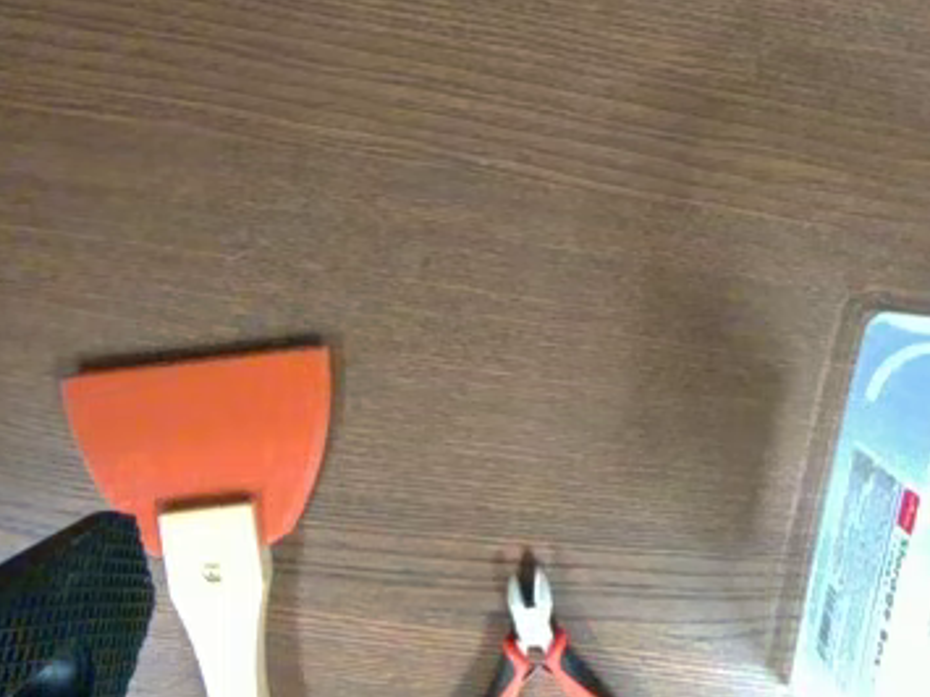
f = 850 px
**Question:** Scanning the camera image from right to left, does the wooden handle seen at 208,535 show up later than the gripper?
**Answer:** Yes.

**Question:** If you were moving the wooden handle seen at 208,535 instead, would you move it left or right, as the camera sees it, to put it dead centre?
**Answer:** Right.

